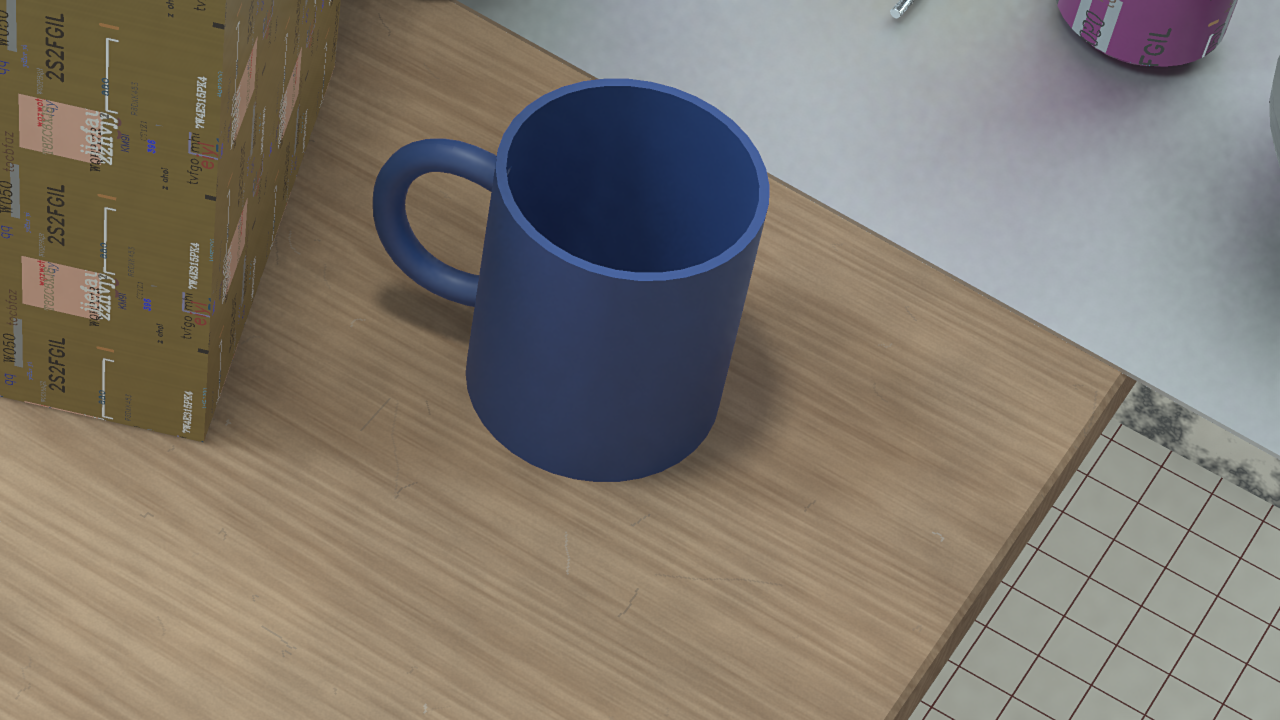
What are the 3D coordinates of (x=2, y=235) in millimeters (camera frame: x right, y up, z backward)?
(-178, 35, -882)

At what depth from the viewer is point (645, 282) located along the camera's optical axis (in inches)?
34.62

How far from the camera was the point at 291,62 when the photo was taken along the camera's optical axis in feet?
3.087

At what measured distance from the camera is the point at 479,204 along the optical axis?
1014mm

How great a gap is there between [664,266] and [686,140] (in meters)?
0.055

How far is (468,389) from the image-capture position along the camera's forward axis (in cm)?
96.2

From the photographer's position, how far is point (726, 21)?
1081mm

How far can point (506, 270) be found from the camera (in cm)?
90.3

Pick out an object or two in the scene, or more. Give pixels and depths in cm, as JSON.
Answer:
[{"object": "mug", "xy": [576, 324], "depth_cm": 89.6}]

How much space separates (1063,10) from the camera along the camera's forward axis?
1.096 meters

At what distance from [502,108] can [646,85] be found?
0.407 feet

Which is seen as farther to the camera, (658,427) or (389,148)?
(389,148)

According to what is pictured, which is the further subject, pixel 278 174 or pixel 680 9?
pixel 680 9

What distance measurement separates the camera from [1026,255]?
103.0 centimetres

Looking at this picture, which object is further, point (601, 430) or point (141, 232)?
point (601, 430)

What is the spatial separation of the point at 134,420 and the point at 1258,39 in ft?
1.403

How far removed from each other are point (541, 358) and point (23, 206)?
0.153 m

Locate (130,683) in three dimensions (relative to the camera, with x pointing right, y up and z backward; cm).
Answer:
(-14.1, -9.0, -88.0)
